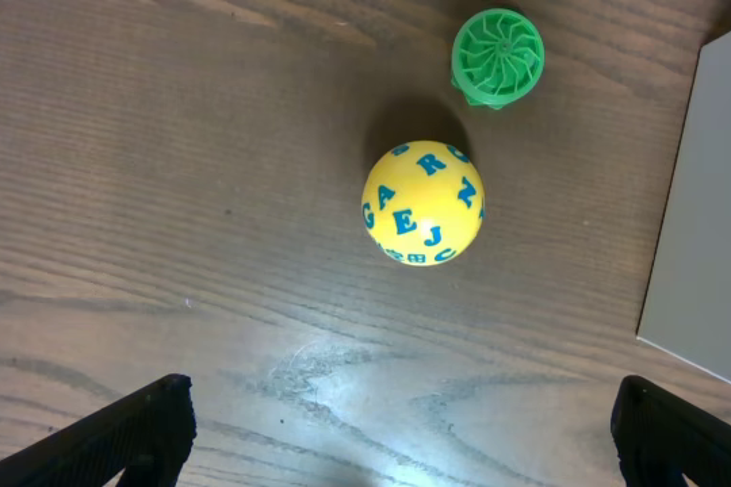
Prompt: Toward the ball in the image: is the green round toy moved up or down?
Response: Down.

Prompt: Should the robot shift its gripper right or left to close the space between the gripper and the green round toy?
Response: Right.

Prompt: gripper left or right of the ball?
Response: Left.

